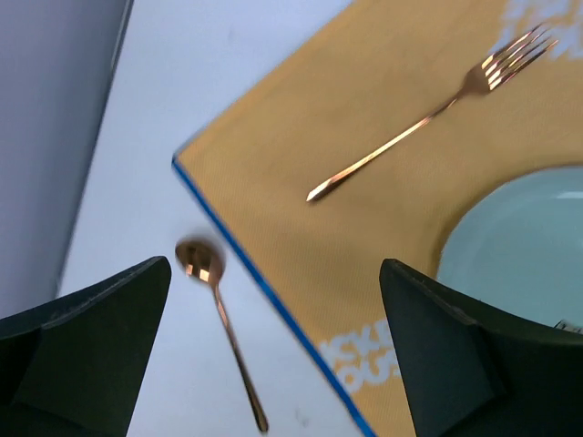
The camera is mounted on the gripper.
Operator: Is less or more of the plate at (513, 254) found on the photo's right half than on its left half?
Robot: more
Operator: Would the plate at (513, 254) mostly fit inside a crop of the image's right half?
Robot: yes
